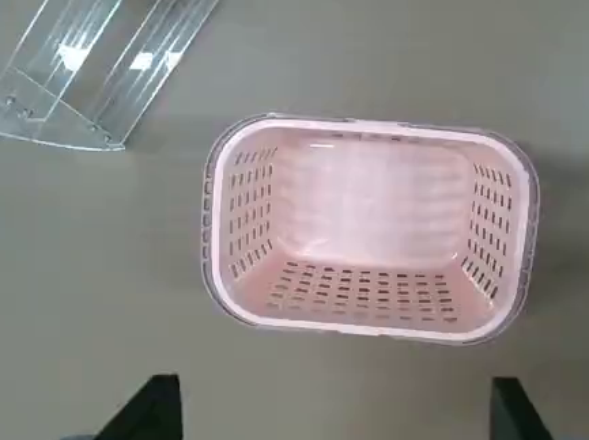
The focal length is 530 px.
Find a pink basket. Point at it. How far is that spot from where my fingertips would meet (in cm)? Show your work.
Where the fingertips would meet: pixel (338, 384), depth ≈ 15.6 cm
Pink basket: pixel (362, 227), depth ≈ 64.8 cm
Forward = object depth - fingertip depth = 64.8 - 15.6 = 49.2 cm
Right of the fingertips ≈ 0.3 cm
Down from the fingertips ≈ -3.4 cm
Straight-line distance = √(forward² + right² + down²) = √(49.2² + 0.3² + (-3.4)²) = 49.3 cm
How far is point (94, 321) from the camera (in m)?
0.68
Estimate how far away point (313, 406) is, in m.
0.70
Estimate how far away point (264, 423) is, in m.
0.70
